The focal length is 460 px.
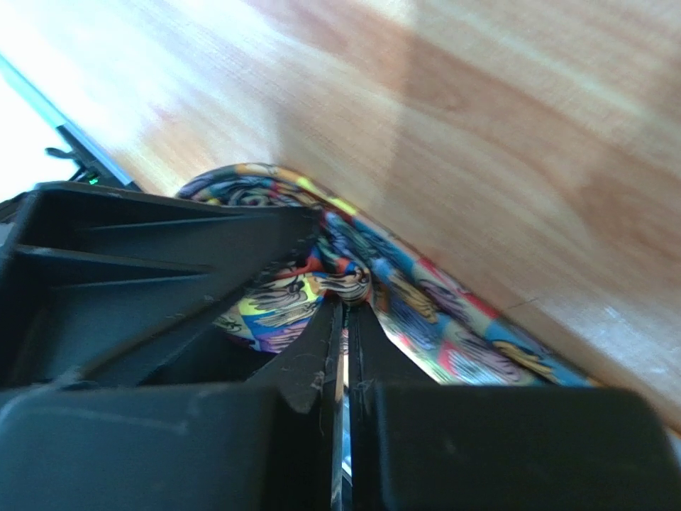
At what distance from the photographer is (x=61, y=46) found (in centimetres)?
27.3

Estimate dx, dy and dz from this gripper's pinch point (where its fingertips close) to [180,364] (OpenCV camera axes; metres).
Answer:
(-0.057, 0.021, 0.008)

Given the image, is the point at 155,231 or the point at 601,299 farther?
the point at 155,231

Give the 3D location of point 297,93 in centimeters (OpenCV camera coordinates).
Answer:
(-1.0, -4.0, 11.3)

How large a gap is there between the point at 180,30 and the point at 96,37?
0.100m

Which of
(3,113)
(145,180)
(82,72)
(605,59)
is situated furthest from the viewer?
(3,113)

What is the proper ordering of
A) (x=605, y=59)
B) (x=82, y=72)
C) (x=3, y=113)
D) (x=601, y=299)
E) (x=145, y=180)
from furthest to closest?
1. (x=3, y=113)
2. (x=145, y=180)
3. (x=82, y=72)
4. (x=601, y=299)
5. (x=605, y=59)

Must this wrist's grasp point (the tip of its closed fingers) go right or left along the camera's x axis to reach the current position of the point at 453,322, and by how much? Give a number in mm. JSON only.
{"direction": "right", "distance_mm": 27}

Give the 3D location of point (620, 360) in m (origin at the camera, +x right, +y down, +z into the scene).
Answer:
(0.056, 0.021, 0.089)

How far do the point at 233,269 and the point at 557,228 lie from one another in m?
0.083

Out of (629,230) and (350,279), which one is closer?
(629,230)

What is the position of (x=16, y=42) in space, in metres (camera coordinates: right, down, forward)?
(-0.270, -0.178, 0.383)

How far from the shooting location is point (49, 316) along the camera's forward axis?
4.82 inches

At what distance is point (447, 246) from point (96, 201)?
10.4 cm

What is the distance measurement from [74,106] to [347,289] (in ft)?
1.190

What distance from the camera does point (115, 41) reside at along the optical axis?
0.192 metres

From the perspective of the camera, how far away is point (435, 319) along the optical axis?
12.5 cm

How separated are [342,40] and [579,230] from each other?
0.056 meters

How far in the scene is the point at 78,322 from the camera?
0.393 ft

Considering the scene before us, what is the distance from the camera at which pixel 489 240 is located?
9.6 centimetres

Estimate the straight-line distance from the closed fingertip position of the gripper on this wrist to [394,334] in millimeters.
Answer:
18

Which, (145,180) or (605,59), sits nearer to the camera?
(605,59)

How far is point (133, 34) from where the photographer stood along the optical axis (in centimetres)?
17.1

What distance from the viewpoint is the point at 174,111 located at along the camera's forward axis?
0.196 metres

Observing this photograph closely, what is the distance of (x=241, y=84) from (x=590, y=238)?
0.102 meters

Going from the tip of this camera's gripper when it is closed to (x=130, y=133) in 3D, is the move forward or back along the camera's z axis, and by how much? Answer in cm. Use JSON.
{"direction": "forward", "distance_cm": 14.1}

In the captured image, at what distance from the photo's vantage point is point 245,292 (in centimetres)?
12.8
